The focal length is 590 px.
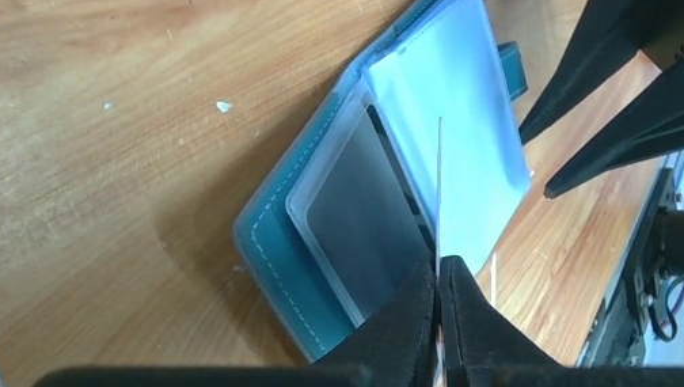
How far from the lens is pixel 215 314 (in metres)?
0.147

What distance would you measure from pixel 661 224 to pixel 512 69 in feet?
1.122

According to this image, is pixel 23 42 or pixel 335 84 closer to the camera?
pixel 23 42

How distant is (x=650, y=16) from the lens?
0.705 ft

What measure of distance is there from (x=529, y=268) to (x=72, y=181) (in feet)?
0.756

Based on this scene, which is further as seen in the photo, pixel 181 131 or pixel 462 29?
pixel 462 29

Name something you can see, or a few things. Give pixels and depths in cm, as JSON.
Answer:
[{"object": "card", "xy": [440, 175], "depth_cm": 20.4}, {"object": "open holder", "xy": [273, 250], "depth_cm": 13.6}]

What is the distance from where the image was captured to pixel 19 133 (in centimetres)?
11.5

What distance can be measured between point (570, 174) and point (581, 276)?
15.2 centimetres

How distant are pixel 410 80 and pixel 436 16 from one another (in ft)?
0.087

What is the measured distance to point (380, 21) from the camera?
195mm

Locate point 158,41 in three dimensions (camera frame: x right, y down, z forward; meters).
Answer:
(-0.039, -0.033, 0.135)

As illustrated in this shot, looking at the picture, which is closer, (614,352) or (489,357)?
(489,357)

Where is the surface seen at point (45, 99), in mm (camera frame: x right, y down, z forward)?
(-54, -17, 119)

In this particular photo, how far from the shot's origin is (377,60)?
18.2 centimetres

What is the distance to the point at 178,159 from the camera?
0.139 meters

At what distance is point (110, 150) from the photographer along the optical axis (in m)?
0.128

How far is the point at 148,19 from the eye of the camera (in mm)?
133
